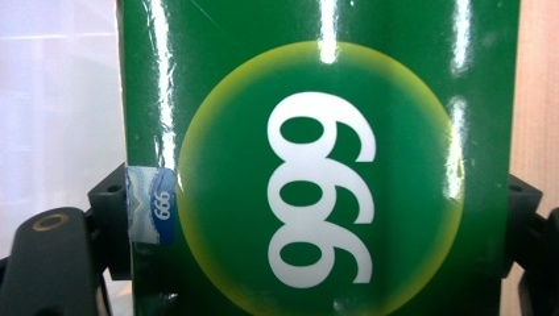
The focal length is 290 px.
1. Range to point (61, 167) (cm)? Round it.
Looks like 23 centimetres.
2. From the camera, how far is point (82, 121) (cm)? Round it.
Maybe 23 centimetres.
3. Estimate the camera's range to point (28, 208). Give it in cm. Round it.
Estimated at 24 centimetres.
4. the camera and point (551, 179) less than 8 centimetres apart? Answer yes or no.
No.
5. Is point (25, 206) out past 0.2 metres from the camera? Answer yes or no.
Yes.
